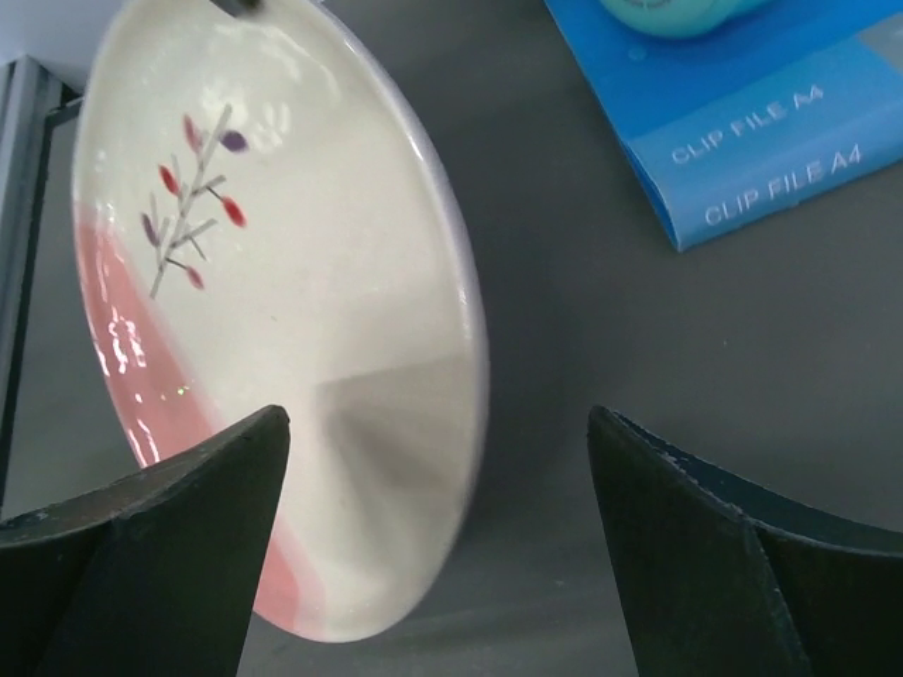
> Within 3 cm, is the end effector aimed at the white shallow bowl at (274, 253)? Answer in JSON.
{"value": false}
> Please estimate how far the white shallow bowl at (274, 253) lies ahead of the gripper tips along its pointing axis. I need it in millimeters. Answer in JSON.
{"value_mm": 40}
